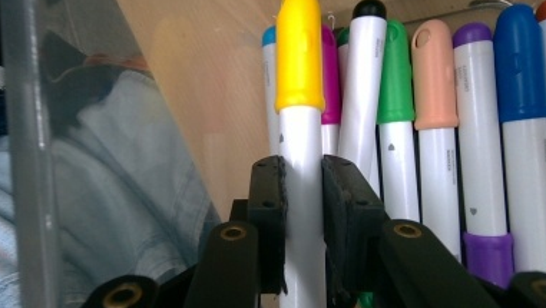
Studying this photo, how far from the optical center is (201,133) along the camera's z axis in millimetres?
192

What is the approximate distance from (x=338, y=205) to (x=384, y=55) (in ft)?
0.288

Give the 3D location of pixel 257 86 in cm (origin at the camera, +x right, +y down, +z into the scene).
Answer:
(-0.9, -3.9, 17.9)

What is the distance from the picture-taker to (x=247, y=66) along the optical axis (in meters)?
0.182

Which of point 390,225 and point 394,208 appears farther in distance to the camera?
point 394,208

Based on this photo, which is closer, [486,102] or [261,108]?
[486,102]

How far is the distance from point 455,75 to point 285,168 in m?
0.090

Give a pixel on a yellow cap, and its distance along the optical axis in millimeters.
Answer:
(300, 95), 96 millimeters

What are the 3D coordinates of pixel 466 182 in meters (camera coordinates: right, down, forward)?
(0.081, 0.012, 0.130)

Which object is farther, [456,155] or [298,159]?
[456,155]

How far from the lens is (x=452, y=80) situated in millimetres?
131

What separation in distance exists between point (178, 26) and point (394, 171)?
155 mm

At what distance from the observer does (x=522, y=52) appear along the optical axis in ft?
0.400

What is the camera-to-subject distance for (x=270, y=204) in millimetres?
75

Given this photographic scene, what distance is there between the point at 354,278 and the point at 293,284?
0.021m

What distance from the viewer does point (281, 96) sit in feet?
0.329

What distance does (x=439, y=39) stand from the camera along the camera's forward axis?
0.131 metres

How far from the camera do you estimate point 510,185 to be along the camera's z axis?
12.5 centimetres
